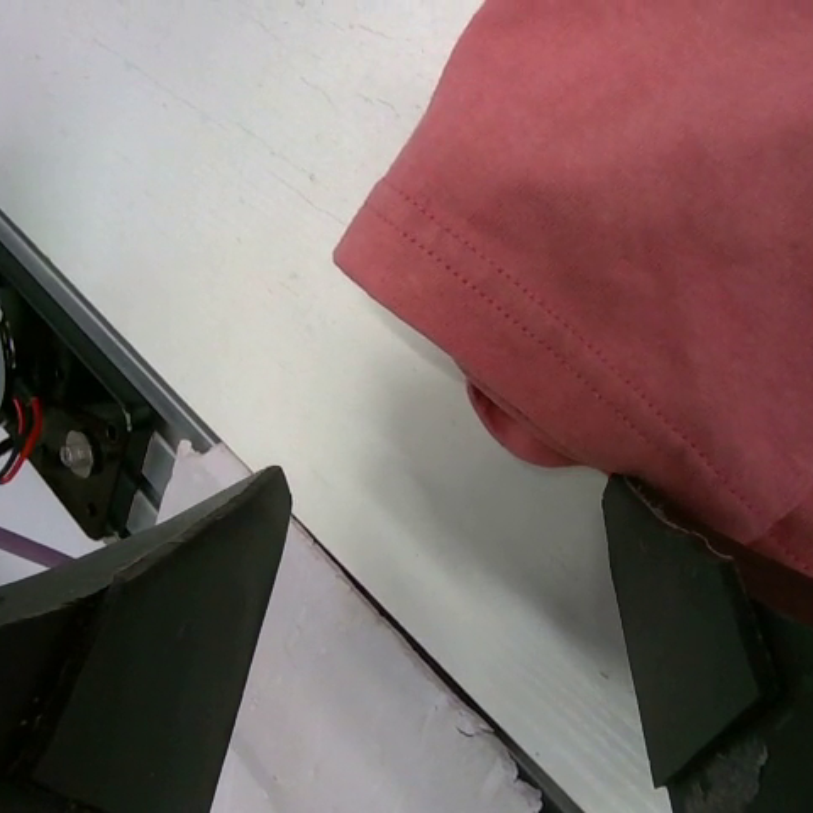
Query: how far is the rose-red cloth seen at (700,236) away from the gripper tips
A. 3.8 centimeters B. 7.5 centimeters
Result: B.
